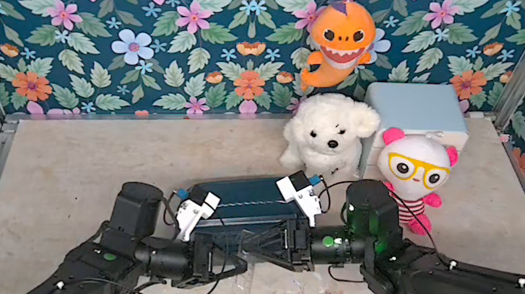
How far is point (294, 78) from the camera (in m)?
1.19
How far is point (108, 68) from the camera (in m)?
1.17
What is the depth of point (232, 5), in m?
1.05
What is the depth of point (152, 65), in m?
1.16
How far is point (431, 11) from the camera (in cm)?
106.3
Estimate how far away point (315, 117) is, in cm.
95.9
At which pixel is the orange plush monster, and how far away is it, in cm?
(344, 33), 98.7 cm
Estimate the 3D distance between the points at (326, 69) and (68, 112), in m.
0.61
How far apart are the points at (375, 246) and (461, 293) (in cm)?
13.9
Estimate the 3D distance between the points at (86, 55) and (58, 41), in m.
0.06
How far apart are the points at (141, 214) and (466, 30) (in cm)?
81.2
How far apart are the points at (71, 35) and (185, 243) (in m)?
0.58
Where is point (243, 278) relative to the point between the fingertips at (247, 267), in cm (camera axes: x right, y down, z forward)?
-0.5, 1.6, 0.0
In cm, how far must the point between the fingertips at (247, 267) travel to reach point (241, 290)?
3.5
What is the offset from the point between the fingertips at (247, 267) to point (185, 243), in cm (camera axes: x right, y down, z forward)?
-8.9, -4.2, -3.9
